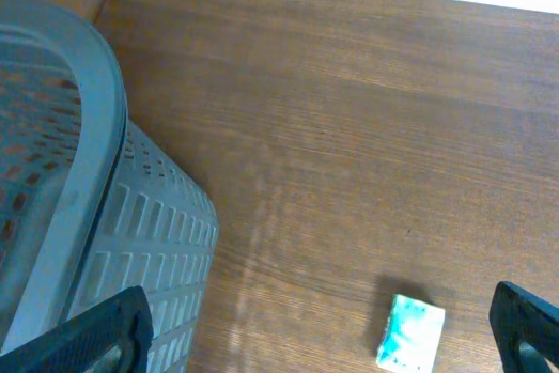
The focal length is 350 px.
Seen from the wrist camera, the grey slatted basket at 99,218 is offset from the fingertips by 9.8cm left.
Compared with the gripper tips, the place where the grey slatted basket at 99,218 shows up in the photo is higher.
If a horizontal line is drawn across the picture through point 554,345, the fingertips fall above it.
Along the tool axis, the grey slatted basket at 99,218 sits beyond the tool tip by 5.9cm.
